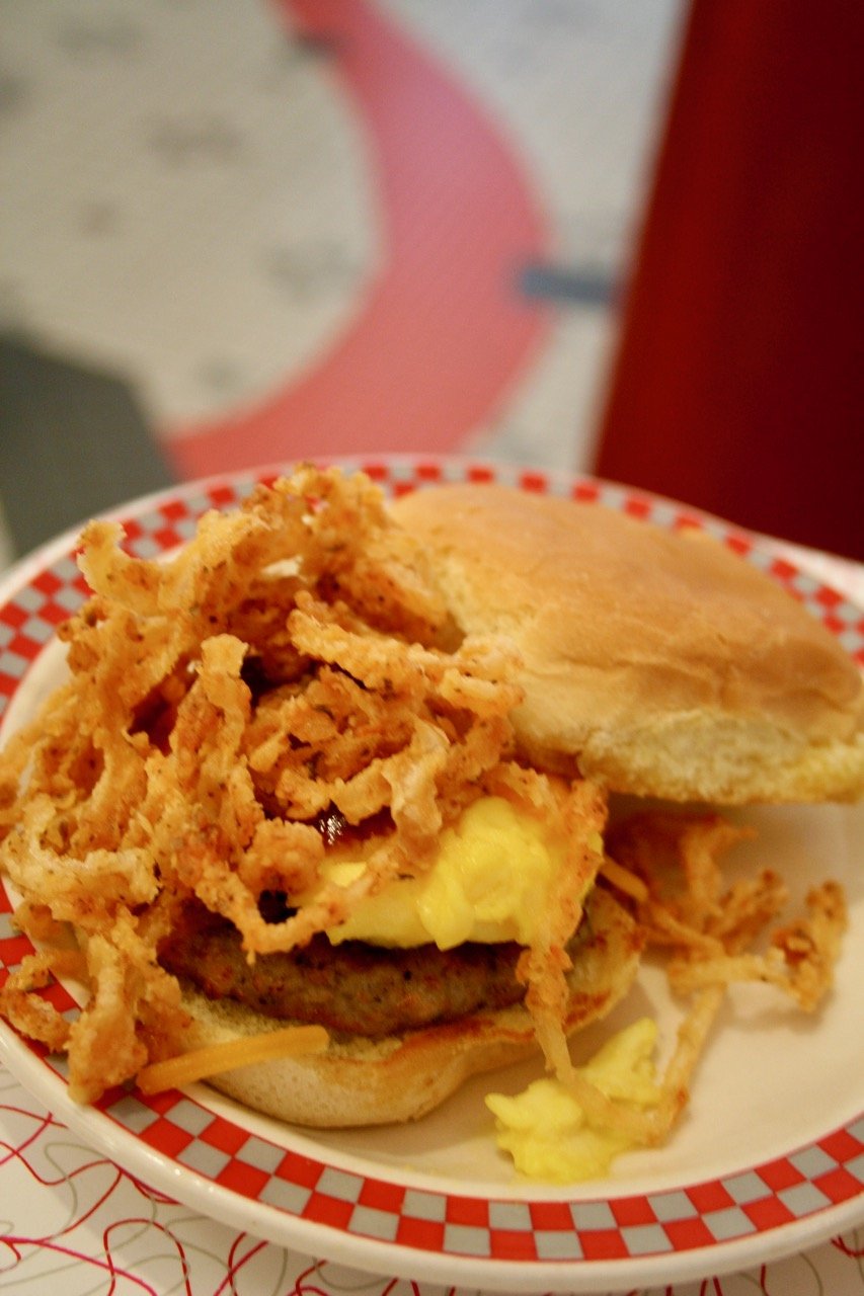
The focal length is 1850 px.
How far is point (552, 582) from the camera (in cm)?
42.2
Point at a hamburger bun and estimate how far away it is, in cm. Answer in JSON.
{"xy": [412, 1054], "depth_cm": 37.6}
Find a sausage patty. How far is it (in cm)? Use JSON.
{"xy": [344, 976], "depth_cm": 37.4}
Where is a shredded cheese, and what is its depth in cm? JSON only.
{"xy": [231, 1056], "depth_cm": 36.1}
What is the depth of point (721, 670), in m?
0.42
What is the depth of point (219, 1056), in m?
0.36
